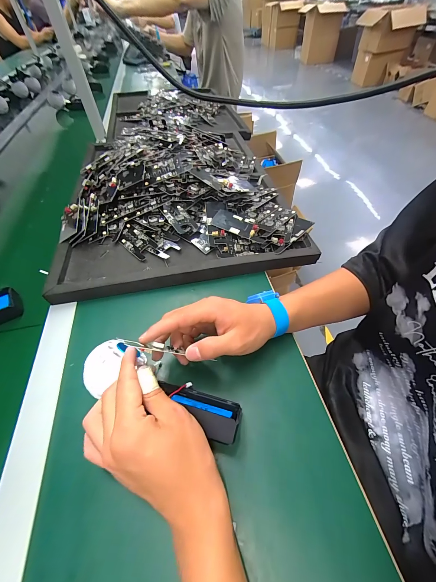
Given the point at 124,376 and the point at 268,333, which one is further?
the point at 268,333

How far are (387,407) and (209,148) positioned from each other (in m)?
0.605

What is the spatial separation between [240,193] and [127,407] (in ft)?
1.366

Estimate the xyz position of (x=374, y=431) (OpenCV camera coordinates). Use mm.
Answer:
(214, 192, 340)

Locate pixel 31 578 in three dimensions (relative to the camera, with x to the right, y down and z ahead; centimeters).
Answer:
(-14.5, 22.3, 19.4)

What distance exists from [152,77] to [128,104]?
1.001 feet

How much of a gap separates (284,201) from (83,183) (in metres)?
0.826

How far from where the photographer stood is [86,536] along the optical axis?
0.220 m

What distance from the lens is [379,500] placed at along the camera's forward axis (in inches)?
12.32

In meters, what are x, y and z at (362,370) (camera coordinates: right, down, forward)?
(0.233, 0.128, 0.402)

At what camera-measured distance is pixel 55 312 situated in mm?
369

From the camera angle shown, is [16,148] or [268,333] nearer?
[268,333]

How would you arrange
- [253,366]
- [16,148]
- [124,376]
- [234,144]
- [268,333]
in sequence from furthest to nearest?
[16,148] → [234,144] → [253,366] → [268,333] → [124,376]

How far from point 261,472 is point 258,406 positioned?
0.063 m

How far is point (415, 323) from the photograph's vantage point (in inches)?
11.04

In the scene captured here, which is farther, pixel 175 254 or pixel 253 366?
pixel 175 254

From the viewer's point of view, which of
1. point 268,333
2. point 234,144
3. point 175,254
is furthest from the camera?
point 234,144

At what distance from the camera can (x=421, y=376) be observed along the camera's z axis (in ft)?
0.925

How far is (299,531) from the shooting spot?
223 millimetres

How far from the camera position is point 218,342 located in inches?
9.93

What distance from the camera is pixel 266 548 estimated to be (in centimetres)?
21.3

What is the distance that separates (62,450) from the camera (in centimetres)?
25.9

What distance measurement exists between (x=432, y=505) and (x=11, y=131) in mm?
1626
